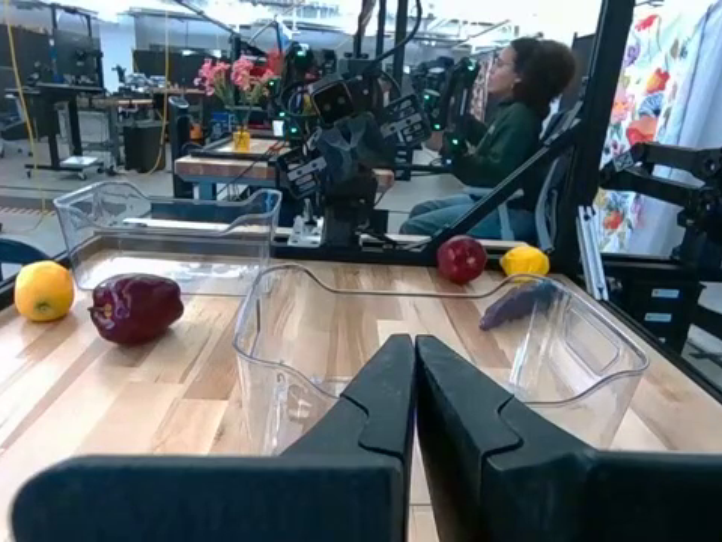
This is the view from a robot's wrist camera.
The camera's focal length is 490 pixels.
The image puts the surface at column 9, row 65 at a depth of 4.88 m.
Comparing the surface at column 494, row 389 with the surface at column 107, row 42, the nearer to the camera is the surface at column 494, row 389.
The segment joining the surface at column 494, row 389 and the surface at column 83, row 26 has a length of 5.95 m.
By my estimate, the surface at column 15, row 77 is 4.72 m from the camera.
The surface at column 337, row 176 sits 0.58 m from the camera.
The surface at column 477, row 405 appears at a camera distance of 0.07 m.
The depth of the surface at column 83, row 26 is 4.79 m.
